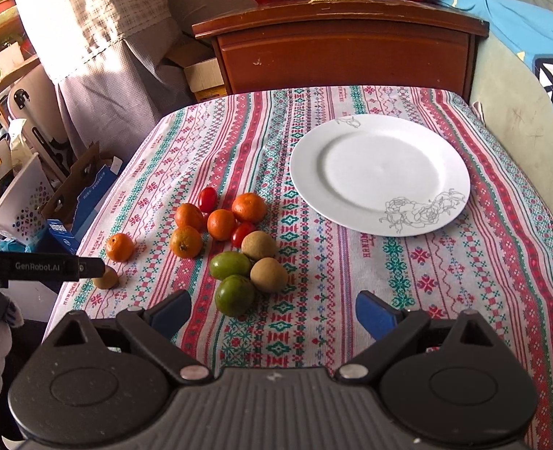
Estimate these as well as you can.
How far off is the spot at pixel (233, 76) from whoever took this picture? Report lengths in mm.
Its depth is about 432 millimetres.
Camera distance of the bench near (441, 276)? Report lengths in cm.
Close to 19.4 centimetres.
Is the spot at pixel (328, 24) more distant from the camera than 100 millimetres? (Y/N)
Y.
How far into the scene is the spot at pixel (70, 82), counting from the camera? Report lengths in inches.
The depth is 17.4 inches.
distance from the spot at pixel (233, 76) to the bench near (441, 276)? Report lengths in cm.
Around 44.7 centimetres.
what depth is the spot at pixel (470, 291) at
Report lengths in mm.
Roughly 176 millimetres.
